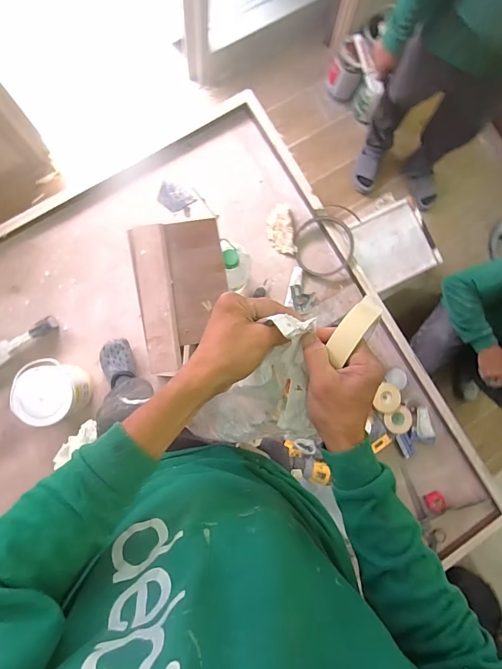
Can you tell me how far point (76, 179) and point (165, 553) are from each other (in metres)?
1.856

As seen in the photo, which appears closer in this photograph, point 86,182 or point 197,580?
point 197,580

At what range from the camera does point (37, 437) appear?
4.331ft

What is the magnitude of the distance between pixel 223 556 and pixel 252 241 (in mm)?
1232

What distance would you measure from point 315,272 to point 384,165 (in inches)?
30.52

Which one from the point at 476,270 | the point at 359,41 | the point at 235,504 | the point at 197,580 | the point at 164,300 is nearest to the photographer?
the point at 197,580

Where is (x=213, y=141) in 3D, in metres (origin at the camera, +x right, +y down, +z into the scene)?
(-0.140, -0.725, 1.414)

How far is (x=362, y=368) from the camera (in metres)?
0.349

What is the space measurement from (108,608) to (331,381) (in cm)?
25.6

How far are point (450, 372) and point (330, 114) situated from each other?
1362 millimetres

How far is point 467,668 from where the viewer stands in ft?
1.024

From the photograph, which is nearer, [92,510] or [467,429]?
[92,510]

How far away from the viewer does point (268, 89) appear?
174.7 cm

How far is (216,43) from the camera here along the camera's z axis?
5.162 feet

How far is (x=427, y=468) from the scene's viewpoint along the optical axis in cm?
144.3

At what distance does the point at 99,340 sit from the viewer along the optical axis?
136.8 centimetres

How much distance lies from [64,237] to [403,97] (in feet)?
4.291

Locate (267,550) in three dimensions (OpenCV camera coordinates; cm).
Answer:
(1.4, 18.7, 32.4)

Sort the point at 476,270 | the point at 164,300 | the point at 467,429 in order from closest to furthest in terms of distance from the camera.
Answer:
the point at 164,300 → the point at 476,270 → the point at 467,429

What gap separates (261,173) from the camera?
4.651 feet

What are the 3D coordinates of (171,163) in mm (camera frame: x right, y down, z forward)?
(-292, -631, 1386)

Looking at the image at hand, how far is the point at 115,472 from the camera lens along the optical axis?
30.7 centimetres
